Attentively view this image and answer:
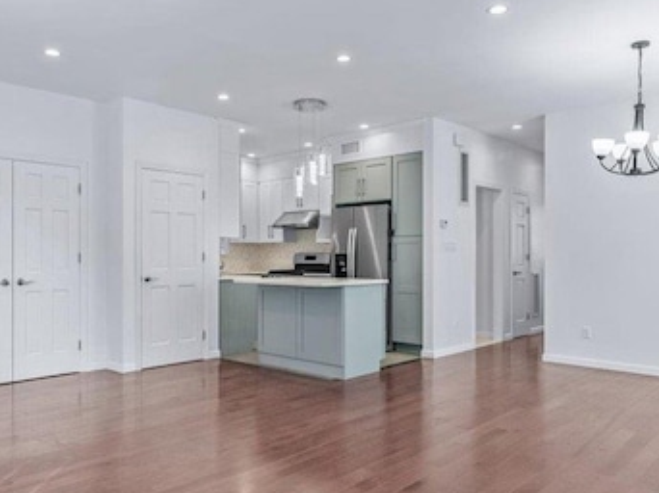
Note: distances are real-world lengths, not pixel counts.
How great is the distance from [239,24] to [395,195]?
3.79m

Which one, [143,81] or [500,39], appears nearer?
[500,39]

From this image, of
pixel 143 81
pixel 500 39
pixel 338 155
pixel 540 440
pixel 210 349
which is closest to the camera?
pixel 540 440

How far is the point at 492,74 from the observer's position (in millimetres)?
5420

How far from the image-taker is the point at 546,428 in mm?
4155

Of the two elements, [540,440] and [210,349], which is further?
[210,349]

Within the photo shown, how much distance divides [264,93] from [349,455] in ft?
12.8

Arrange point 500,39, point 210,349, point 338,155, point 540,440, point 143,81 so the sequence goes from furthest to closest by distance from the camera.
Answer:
point 338,155 > point 210,349 > point 143,81 > point 500,39 > point 540,440

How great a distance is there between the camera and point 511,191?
874 cm

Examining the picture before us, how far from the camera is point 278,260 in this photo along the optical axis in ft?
30.3

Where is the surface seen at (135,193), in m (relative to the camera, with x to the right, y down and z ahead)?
(-2.12, -0.57, 6.17)

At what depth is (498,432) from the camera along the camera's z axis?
4.05 metres

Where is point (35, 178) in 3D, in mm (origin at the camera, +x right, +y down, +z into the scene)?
(-3035, -701, 5806)

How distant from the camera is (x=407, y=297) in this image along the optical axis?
7.40 meters

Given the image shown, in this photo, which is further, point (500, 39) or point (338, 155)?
point (338, 155)

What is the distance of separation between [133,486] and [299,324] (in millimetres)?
3229

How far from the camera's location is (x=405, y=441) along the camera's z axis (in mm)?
3824

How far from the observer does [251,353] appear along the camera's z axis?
23.9 ft

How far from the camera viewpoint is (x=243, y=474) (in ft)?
10.5

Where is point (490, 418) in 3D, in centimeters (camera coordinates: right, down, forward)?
(122, 132, 439)

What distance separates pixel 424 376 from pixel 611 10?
3.66 m

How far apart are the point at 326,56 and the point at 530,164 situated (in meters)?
5.38

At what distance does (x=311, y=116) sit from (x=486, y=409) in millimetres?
4038
